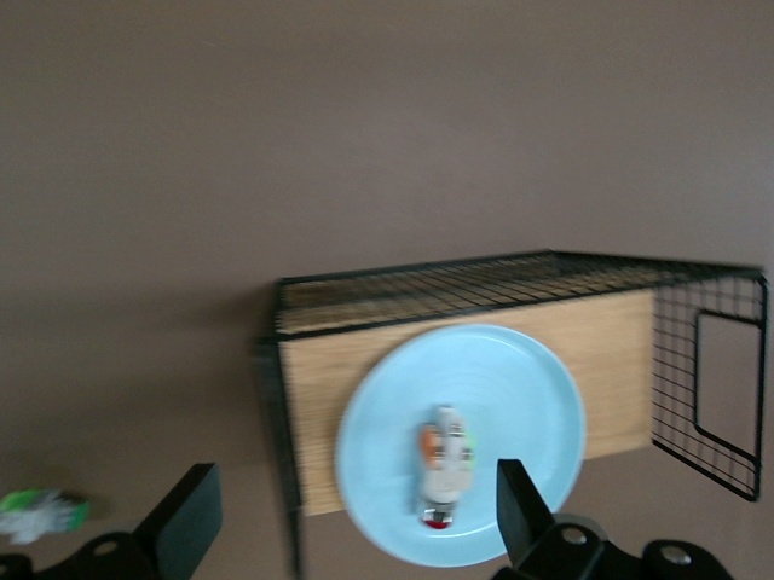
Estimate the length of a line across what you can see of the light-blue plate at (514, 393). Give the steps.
True size ≈ 18.8 cm
Edge pixels: (357, 526), (559, 361)
Size in the image = √((559 − 357)² + (526 − 361)²) = 261 px
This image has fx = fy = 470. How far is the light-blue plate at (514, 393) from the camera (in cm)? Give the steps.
Depth = focal length × true size / size in the image = 470 × 18.8 / 261 = 33.9 cm
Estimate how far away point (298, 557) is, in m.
0.278
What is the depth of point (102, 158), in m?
0.415
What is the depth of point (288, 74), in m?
0.435
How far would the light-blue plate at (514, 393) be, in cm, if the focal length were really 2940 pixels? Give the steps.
Depth = focal length × true size / size in the image = 2940 × 18.8 / 261 = 211.8 cm
